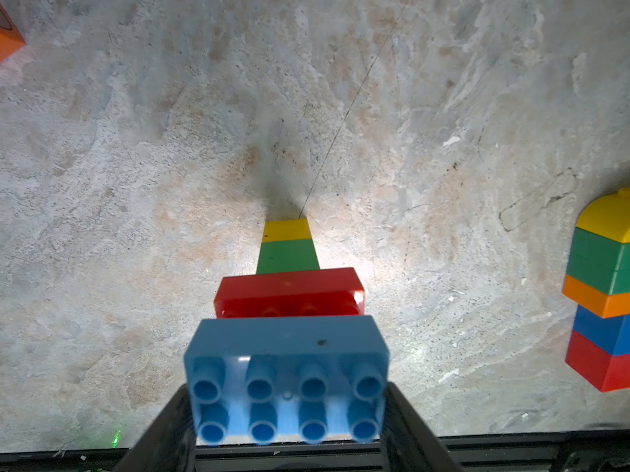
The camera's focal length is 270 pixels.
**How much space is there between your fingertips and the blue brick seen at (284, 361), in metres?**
It measures 0.022 m.

